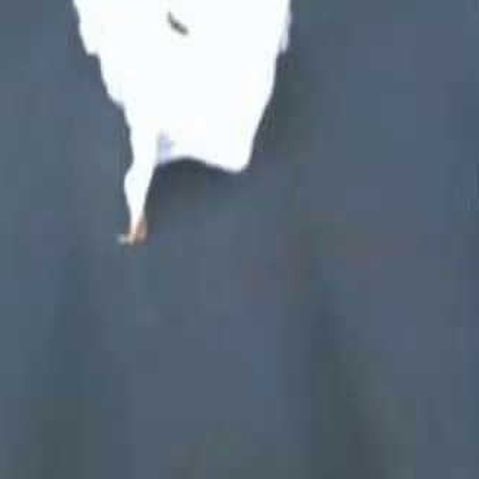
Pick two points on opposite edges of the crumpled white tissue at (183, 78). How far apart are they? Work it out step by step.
Real size ≈ 4.7 cm
Edges: (107, 95), (280, 58)
Apparent size = √((280 − 107)² + (95 − 58)²) = 177 px
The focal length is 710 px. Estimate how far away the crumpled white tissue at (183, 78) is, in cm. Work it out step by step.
Depth = focal length × real size ÷ apparent size = 710 × 4.7 ÷ 177 = 18.9 cm
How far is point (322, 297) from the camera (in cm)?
17.6
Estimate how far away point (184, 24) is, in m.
0.186
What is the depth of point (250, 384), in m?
0.166
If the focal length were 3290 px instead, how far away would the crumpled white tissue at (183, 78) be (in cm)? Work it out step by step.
Depth = focal length × real size ÷ apparent size = 3290 × 4.7 ÷ 177 = 87.4 cm
